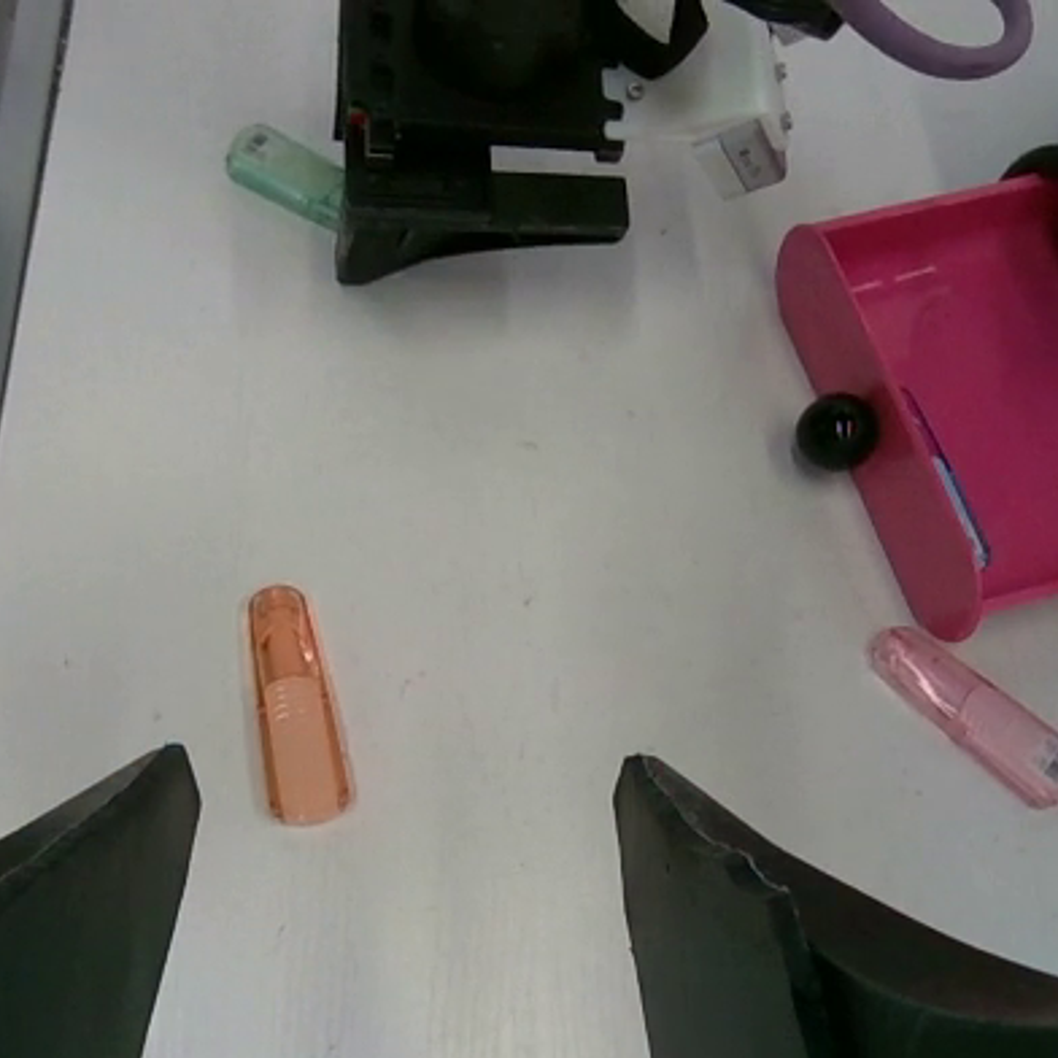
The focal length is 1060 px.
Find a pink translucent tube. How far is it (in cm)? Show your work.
Position in the image: (1032, 757)
Opposite edges: (954, 738), (995, 689)
Apparent size = sqrt((995 - 954)^2 + (738 - 689)^2) = 64 px
Actual size: about 2.3 cm
Depth = focal length * actual size / apparent size = 1060 * 2.3 / 64 = 38.1 cm
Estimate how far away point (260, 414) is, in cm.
41.0
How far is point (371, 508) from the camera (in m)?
0.40
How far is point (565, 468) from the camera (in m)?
0.41
